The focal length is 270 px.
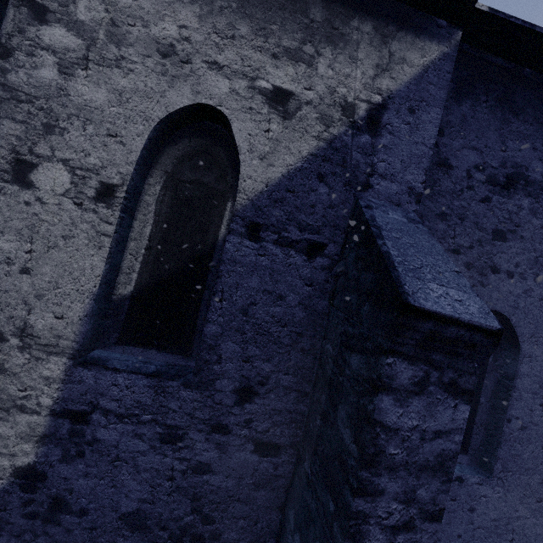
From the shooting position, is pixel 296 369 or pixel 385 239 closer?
pixel 385 239

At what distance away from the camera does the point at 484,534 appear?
347 cm

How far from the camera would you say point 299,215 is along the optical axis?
2.80 m

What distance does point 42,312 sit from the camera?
2.50 m

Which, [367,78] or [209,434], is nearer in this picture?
[209,434]

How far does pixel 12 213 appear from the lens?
2475mm

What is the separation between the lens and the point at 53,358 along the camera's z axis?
251 centimetres

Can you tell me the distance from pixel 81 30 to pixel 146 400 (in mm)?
3552

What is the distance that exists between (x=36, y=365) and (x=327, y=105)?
12.5 ft

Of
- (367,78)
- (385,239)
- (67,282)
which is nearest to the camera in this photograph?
(385,239)

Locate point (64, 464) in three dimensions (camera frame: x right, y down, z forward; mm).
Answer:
(-1925, 1791, 2520)

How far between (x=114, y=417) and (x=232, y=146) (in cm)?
303

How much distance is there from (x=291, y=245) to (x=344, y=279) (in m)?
0.63

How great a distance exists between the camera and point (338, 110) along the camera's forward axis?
2.85 meters

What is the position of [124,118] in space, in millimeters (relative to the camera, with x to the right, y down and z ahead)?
(-1406, -1463, 2594)

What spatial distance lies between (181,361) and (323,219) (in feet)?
7.15

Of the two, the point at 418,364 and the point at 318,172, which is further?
the point at 318,172

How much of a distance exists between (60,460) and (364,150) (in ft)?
13.9

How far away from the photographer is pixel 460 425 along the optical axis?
5.66ft

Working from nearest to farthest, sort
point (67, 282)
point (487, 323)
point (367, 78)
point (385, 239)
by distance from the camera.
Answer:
1. point (487, 323)
2. point (385, 239)
3. point (67, 282)
4. point (367, 78)

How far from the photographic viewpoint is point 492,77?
3459mm

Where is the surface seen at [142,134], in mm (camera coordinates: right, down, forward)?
(-1245, -1319, 2613)

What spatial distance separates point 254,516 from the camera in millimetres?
2732
